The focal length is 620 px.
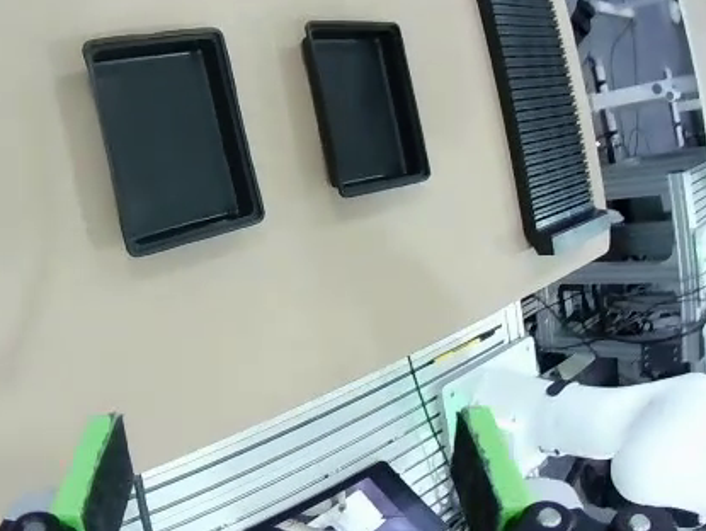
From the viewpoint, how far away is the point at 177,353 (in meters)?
0.546

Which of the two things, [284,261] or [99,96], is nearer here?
[99,96]

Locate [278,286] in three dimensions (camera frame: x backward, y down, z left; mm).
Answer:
(-615, 22, 75)

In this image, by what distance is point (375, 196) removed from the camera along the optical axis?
693mm

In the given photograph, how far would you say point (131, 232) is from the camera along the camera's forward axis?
0.487 meters

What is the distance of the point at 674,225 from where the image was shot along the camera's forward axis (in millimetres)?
1657

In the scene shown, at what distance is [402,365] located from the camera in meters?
0.903

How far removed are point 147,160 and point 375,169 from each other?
26.9cm

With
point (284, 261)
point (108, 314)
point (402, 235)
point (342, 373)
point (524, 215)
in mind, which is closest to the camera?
point (108, 314)

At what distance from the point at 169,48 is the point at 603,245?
808mm

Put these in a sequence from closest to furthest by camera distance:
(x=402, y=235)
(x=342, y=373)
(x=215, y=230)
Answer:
(x=215, y=230) < (x=342, y=373) < (x=402, y=235)

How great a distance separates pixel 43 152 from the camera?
46.4 centimetres

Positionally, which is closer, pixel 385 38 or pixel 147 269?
pixel 147 269

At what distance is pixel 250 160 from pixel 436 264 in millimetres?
294

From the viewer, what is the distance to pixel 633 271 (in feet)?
6.138

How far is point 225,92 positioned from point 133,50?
96 mm

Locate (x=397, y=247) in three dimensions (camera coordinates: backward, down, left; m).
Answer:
(-0.715, -0.021, -0.052)

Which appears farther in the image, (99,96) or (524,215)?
(524,215)

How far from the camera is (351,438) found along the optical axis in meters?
0.854

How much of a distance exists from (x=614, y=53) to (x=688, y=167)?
148.1 centimetres

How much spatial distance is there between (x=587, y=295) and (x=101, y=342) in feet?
6.598

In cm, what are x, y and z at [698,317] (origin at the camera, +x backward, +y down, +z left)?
(-168.0, 16.8, -106.7)

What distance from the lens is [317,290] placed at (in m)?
0.645
